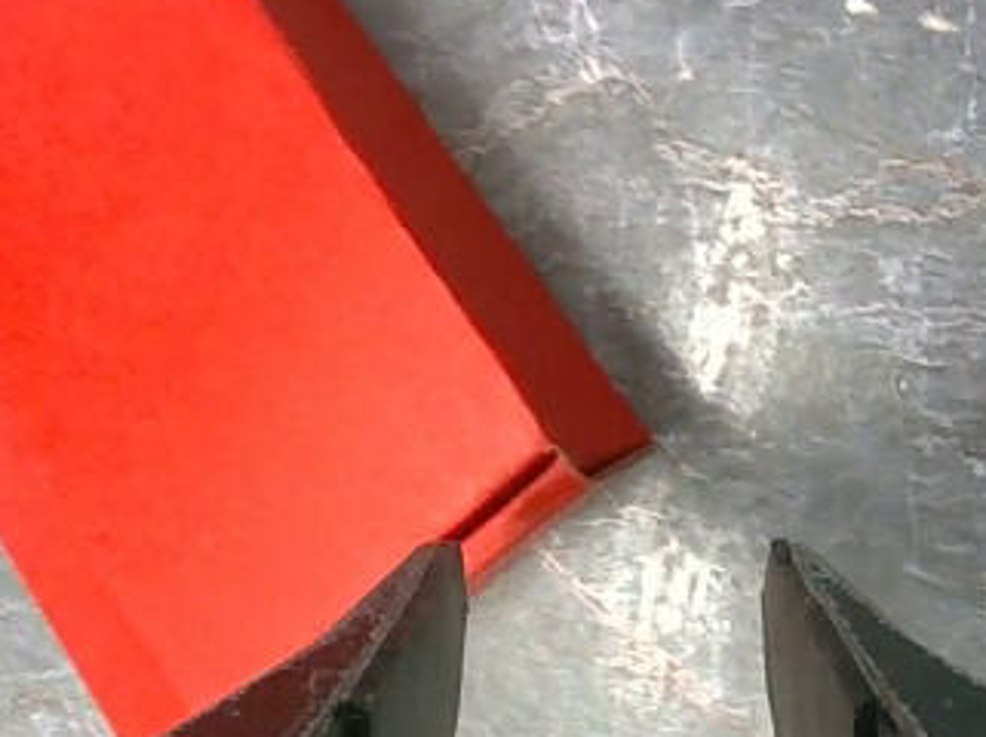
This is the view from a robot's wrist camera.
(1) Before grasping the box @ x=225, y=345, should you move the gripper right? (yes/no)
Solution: No.
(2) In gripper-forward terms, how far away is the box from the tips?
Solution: About 4.0cm.
